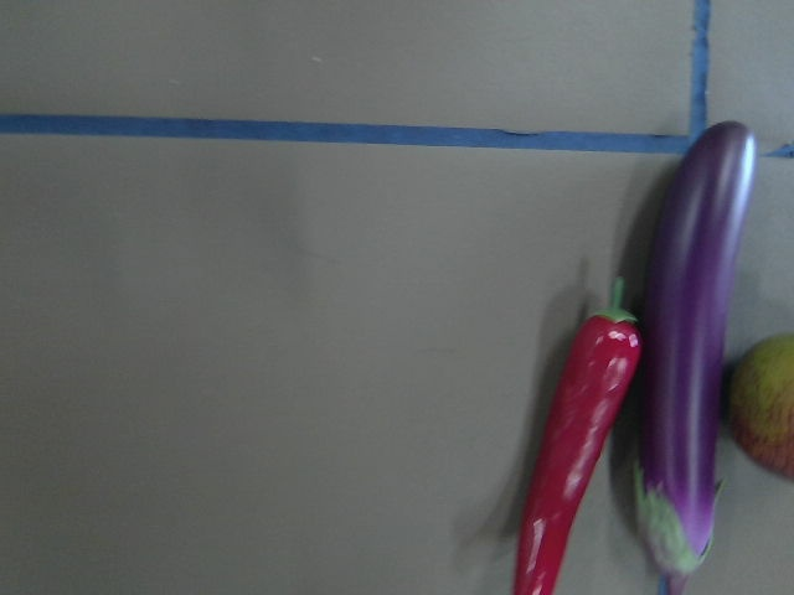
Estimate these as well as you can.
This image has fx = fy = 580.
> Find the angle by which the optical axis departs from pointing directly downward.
Roughly 4 deg.
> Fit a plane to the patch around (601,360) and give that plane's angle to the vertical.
Roughly 70 deg.
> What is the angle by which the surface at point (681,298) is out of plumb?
Roughly 57 deg.
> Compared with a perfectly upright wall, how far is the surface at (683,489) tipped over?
Roughly 78 deg.
